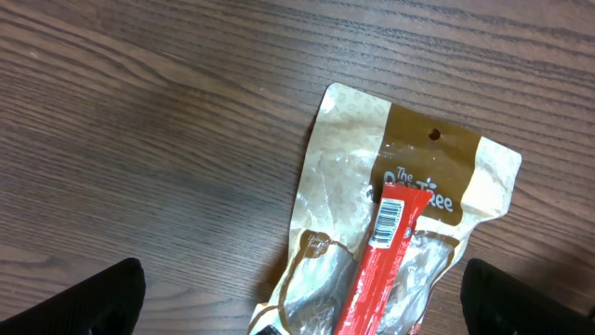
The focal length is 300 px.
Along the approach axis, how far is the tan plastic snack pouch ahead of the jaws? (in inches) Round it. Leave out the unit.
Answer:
5
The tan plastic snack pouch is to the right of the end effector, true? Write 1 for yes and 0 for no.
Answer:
1
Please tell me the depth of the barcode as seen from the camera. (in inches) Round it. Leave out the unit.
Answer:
7
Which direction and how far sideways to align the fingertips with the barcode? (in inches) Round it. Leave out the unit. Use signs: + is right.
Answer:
+2
